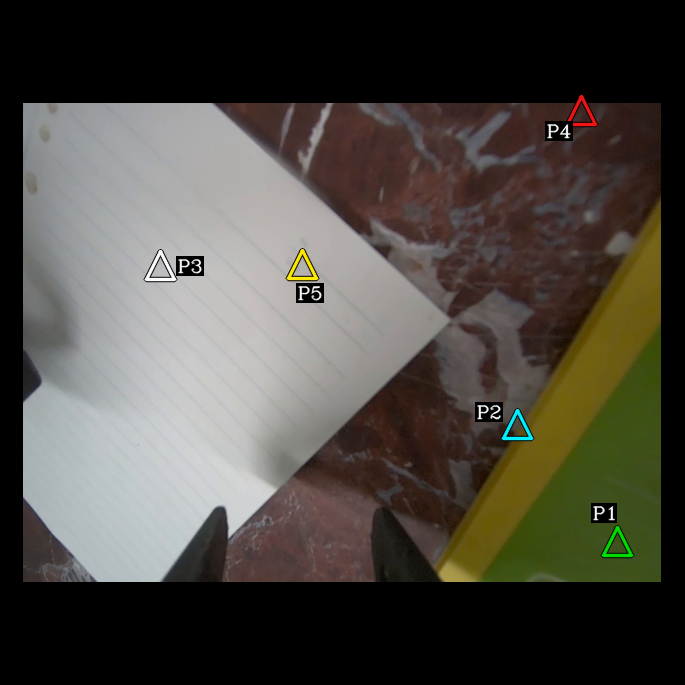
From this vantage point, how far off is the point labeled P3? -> 9.7 centimetres
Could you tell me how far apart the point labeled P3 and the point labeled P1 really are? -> 15.3 centimetres
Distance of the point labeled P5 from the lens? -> 9.1 centimetres
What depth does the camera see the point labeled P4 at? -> 7.5 centimetres
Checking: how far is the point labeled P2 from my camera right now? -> 9.2 centimetres
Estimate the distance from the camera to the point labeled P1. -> 8.8 centimetres
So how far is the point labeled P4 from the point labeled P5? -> 7.1 centimetres
